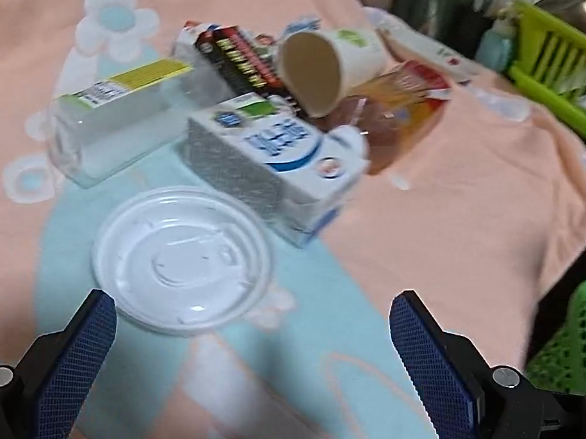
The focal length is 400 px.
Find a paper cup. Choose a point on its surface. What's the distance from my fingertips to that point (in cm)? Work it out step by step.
Where the fingertips would meet: pixel (252, 292), depth ≈ 13.1 cm
Paper cup: pixel (330, 64), depth ≈ 28.6 cm
Ahead = object depth − fingertip depth = 28.6 − 13.1 = 15.5 cm
Right of the fingertips ≈ 5.9 cm
Down from the fingertips ≈ -13.0 cm
Straight-line distance = √(ahead² + right² + down²) = √(15.5² + 5.9² + (-13.0)²) = 21.1 cm
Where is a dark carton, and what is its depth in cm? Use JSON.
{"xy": [244, 58], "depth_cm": 31.0}
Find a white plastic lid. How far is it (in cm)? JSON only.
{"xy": [183, 260], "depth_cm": 21.7}
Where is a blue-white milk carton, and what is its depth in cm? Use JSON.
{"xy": [282, 167], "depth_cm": 22.8}
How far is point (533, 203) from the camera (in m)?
0.321
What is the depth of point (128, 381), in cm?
15.7
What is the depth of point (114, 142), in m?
0.281
